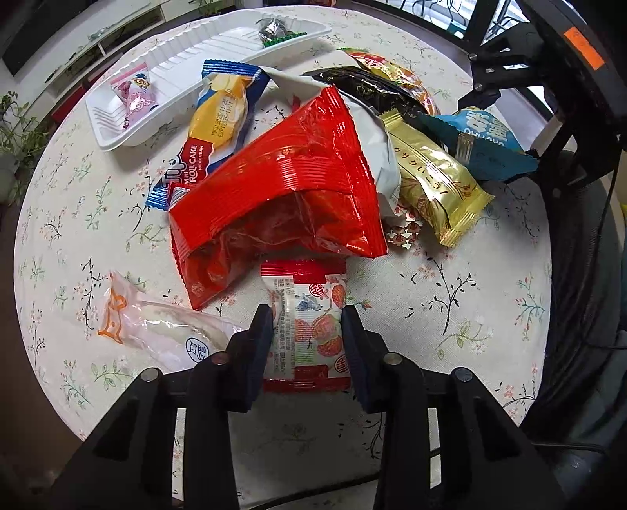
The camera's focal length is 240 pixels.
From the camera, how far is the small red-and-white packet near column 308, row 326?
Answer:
Approximately 11.0 cm.
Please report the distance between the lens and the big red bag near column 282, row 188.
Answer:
I'd estimate 8.5 cm.
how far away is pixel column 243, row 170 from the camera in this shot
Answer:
Estimated at 9.1 cm.
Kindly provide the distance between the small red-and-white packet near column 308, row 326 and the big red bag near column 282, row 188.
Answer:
That's roughly 6.3 cm.
